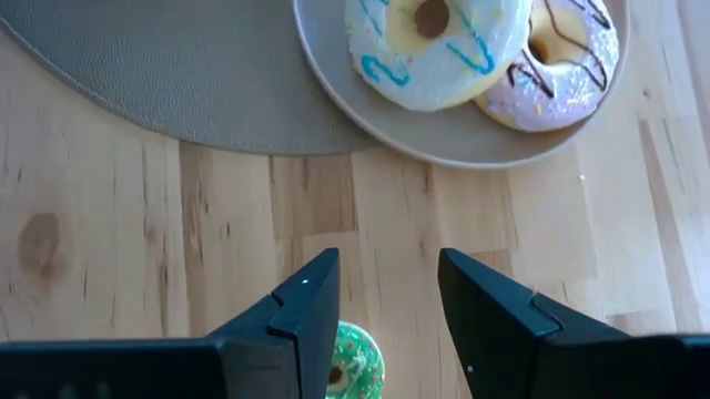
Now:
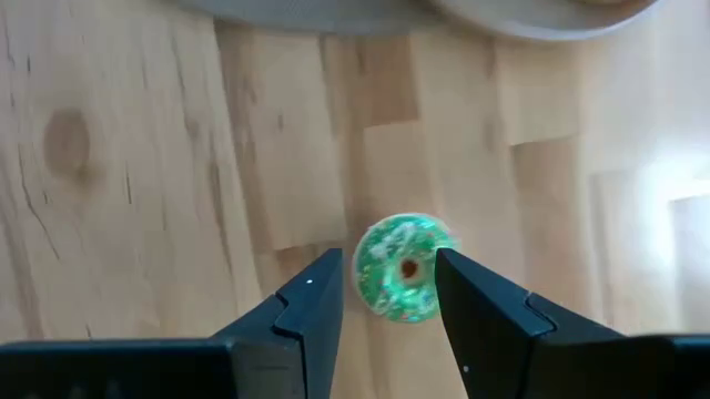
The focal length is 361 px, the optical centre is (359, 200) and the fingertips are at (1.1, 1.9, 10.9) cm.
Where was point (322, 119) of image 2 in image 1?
[266, 227]
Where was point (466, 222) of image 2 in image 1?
[396, 328]
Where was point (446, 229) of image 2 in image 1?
[366, 341]
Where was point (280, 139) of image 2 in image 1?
[226, 244]
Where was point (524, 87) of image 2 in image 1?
[459, 207]
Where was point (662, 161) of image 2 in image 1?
[598, 278]
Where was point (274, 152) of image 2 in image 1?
[220, 256]
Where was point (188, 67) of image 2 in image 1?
[152, 180]
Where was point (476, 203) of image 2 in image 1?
[408, 310]
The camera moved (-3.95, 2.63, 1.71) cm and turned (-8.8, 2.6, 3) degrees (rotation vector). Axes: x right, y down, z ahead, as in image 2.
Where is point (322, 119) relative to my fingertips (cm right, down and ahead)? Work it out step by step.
In image 1: (266, 227)
Lens distortion: small
With the camera's turn undone = (266, 227) rotated by (8.8, -2.6, -3) degrees = (248, 177)
Parallax in x = 248 - 322 = -74 px
Pixels from centre = 248 - 359 = -111 px
Depth = (focal length * move right - pixels from centre * move ahead) / parallax = (361 * (-3.95) - (-111) * 1.71) / (-74) = (-1425.95 - (-189.81)) / (-74) = -1236.14 / (-74) = 16.7 cm
Right of the camera = (x - centre x) * depth / focal length = (322 - 359) * 16.7 / 361 = -1.7 cm
Down from the camera = (y - centre y) * depth / focal length = (119 - 200) * 16.7 / 361 = -3.7 cm
From the fingertips = (right, down, depth) - fingertips = (-1.7, -3.7, 16.7) - (1.1, 1.9, 10.9) = (-2.8, -5.6, 5.8) cm
Is that point where the fingertips would close? no
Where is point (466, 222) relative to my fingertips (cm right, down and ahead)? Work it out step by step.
In image 1: (396, 328)
Lens distortion: small
With the camera's turn undone = (396, 328) rotated by (8.8, -2.6, -3) degrees = (383, 266)
Parallax in x = 383 - 466 = -83 px
Pixels from centre = 383 - 359 = 24 px
Depth = (focal length * move right - pixels from centre * move ahead) / parallax = (361 * (-3.95) - 24 * 1.71) / (-83) = (-1425.95 - 41.04) / (-83) = -1466.99 / (-83) = 17.7 cm
Right of the camera = (x - centre x) * depth / focal length = (466 - 359) * 17.7 / 361 = 5.2 cm
Down from the camera = (y - centre y) * depth / focal length = (222 - 200) * 17.7 / 361 = 1.1 cm
From the fingertips = (right, down, depth) - fingertips = (5.2, 1.1, 17.7) - (1.1, 1.9, 10.9) = (4.1, -0.8, 6.8) cm
Is that point where the fingertips would close? no
